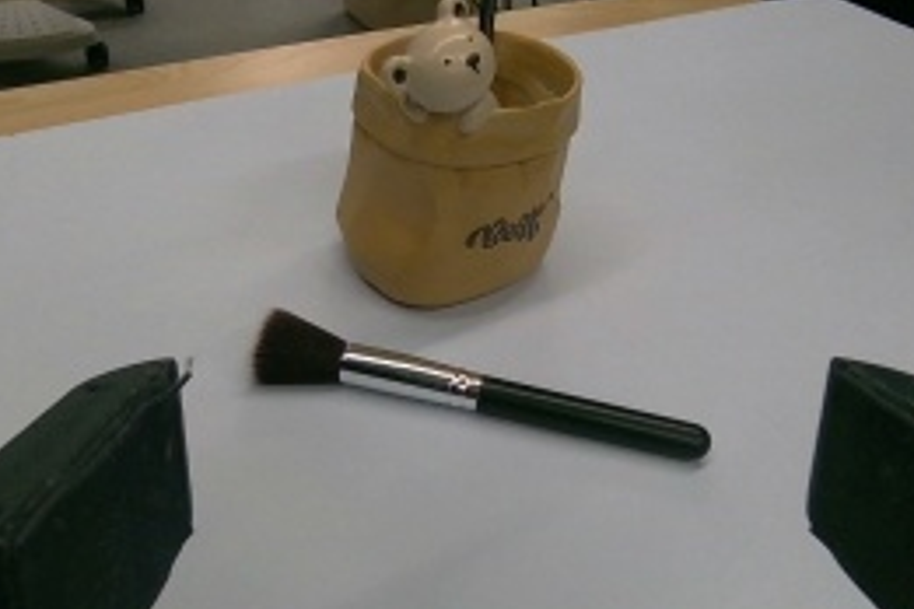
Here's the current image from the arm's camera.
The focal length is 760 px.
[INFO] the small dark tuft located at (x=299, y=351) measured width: 2.6 cm
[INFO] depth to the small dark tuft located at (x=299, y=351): 24.6 cm
